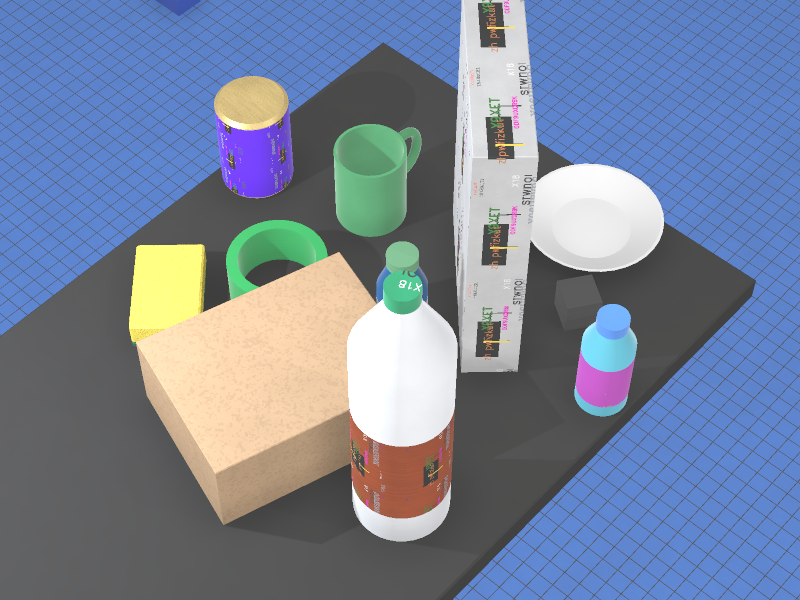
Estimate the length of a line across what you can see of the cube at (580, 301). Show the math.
Physical size ≈ 4.4 cm
Edges: (556, 306), (600, 298)
Apparent size = √((600 − 556)² + (306 − 298)²) = 45 px
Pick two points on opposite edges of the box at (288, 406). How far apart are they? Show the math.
Physical size ≈ 18.2 cm
Edges: (236, 297), (322, 476)
Apparent size = √((322 − 236)² + (476 − 297)²) = 199 px
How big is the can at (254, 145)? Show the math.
Physical size ≈ 12.5 cm
Edges: (249, 76), (258, 197)
Apparent size = √((258 − 249)² + (197 − 76)²) = 121 px
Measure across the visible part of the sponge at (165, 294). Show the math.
Physical size ≈ 7.0 cm
Edges: (132, 292), (204, 297)
Apparent size = √((204 − 132)² + (297 − 292)²) = 72 px
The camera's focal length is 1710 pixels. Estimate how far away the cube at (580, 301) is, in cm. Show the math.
Depth = focal length × physical size ÷ apparent size = 1710 × 4.4 ÷ 45 = 167.2 cm
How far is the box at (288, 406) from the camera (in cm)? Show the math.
Depth = focal length × physical size ÷ apparent size = 1710 × 18.2 ÷ 199 = 156.4 cm
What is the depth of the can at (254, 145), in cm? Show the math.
Depth = focal length × physical size ÷ apparent size = 1710 × 12.5 ÷ 121 = 176.7 cm
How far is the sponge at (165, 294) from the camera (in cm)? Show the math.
Depth = focal length × physical size ÷ apparent size = 1710 × 7.0 ÷ 72 = 166.2 cm
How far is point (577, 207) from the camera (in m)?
1.744
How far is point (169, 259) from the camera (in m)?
1.667
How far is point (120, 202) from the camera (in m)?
2.988
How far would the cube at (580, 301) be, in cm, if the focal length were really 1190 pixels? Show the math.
Depth = focal length × physical size ÷ apparent size = 1190 × 4.4 ÷ 45 = 116.4 cm
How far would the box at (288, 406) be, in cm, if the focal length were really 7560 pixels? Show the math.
Depth = focal length × physical size ÷ apparent size = 7560 × 18.2 ÷ 199 = 691.4 cm
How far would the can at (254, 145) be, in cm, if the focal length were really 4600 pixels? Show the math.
Depth = focal length × physical size ÷ apparent size = 4600 × 12.5 ÷ 121 = 475.2 cm
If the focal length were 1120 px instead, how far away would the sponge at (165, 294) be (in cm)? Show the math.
Depth = focal length × physical size ÷ apparent size = 1120 × 7.0 ÷ 72 = 108.9 cm
